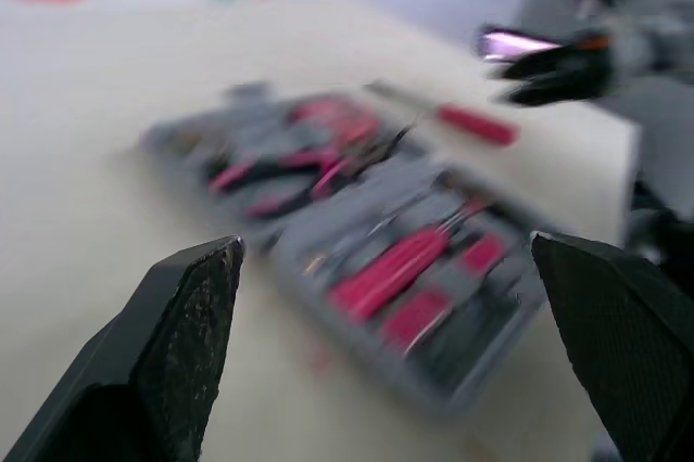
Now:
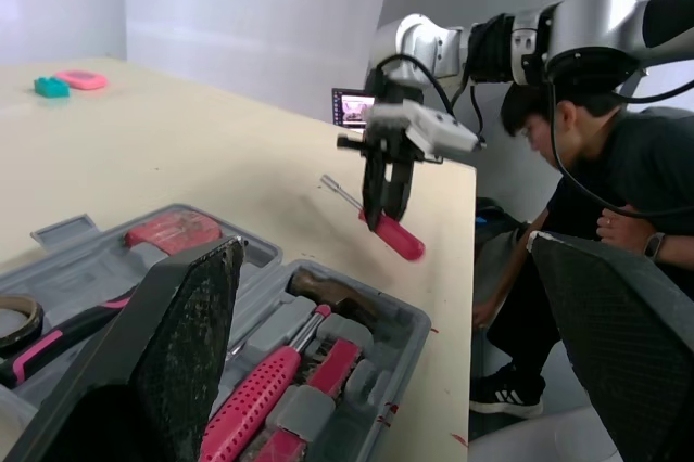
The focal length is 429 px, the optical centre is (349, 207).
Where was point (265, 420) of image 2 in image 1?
[414, 280]
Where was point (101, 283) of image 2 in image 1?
[273, 143]
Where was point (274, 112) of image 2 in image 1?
[423, 34]
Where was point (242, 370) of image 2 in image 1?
[393, 237]
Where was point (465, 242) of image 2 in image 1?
[619, 188]
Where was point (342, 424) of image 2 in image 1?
[484, 305]
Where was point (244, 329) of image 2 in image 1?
[396, 206]
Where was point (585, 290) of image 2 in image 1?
on the gripper
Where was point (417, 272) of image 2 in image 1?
[564, 203]
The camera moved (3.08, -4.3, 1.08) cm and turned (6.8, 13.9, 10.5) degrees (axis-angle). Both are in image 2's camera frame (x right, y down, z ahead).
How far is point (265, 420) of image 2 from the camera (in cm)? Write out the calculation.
Same point in image 1: (414, 280)
Lens distortion: small
With the camera's turn undone = (414, 280) rotated by (-6.8, -13.9, -10.5) degrees = (327, 329)
Disparity in y = 329 - 420 = -91 px
Pixels from centre = 329 - 207 = 122 px
Depth = (focal length × move down - pixels from centre × move ahead) / disparity = (429 × (-4.3) - 122 × 1.08) / (-91) = (-1844.7 - 131.76) / (-91) = -1976.46 / (-91) = 21.7 cm
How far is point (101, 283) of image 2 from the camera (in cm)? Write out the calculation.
Same point in image 1: (273, 143)
Lens distortion: small
With the camera's turn undone = (273, 143) rotated by (-6.8, -13.9, -10.5) degrees = (153, 217)
Disparity in y = 217 - 283 = -66 px
Pixels from centre = 217 - 207 = 10 px
Depth = (focal length × move down - pixels from centre × move ahead) / disparity = (429 × (-4.3) - 10 × 1.08) / (-66) = (-1844.7 - 10.8) / (-66) = -1855.5 / (-66) = 28.1 cm
